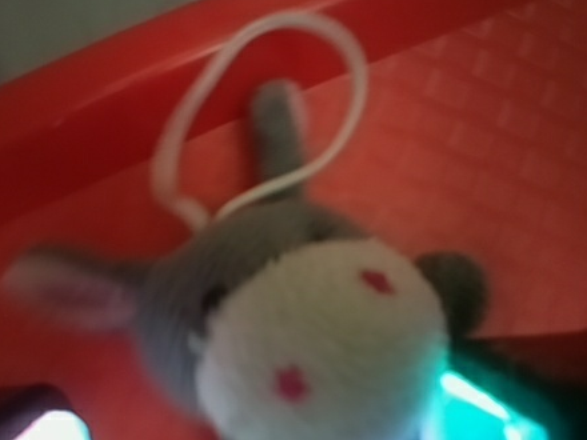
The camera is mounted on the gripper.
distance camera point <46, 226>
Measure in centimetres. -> Point <46, 226> appears at a camera distance of 8.2cm.
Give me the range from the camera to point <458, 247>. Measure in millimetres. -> The camera is separated from point <458, 247> by 91mm.
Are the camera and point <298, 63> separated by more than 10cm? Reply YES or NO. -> NO
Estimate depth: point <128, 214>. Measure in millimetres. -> Measured from the camera, point <128, 214> is 84mm away.
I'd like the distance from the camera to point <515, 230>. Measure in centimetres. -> Seen from the camera, point <515, 230> lies at a depth of 9.3cm.
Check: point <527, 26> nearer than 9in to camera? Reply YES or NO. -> YES
